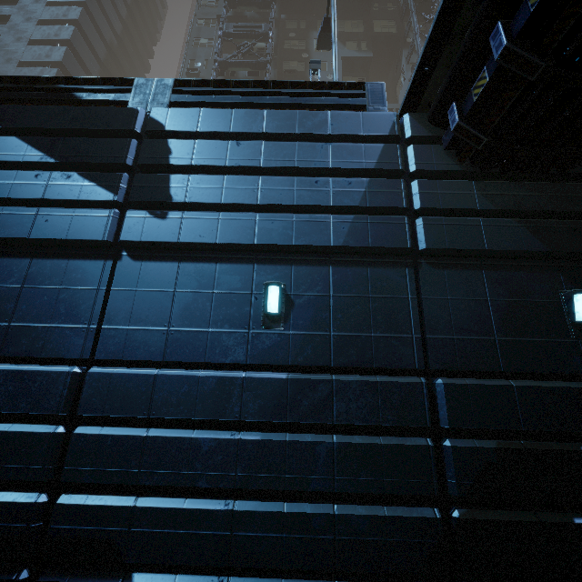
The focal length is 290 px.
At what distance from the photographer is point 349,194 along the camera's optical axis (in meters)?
6.07

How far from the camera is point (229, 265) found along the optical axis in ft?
19.0

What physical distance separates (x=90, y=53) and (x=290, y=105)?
1527 inches

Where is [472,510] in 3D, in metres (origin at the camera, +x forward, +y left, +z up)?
(4.37, -2.73, -3.30)

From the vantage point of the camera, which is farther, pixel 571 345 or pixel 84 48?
pixel 84 48

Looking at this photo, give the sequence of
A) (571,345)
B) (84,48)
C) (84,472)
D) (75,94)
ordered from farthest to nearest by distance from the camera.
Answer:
(84,48)
(75,94)
(571,345)
(84,472)

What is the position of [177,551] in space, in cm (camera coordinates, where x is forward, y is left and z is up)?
(416, 162, -373)

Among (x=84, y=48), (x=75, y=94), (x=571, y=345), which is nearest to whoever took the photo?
(x=571, y=345)

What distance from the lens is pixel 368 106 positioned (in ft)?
23.9

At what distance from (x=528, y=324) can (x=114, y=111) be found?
32.6 ft

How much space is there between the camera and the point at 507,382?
4.91 m

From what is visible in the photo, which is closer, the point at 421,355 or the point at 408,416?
the point at 408,416

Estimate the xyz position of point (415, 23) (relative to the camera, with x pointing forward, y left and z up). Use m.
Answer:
(25.67, -10.95, 23.63)

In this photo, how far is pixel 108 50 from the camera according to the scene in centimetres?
3534

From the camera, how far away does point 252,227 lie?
5.82m

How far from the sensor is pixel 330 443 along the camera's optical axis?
15.1 ft

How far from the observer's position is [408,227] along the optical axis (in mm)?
5812

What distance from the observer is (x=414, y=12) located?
86.0 feet

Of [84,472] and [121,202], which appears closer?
[84,472]

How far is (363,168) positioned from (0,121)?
8.40m

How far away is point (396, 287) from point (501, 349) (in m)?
2.11

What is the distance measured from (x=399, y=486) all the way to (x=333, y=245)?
4157mm

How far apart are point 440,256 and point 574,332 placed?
2683 mm
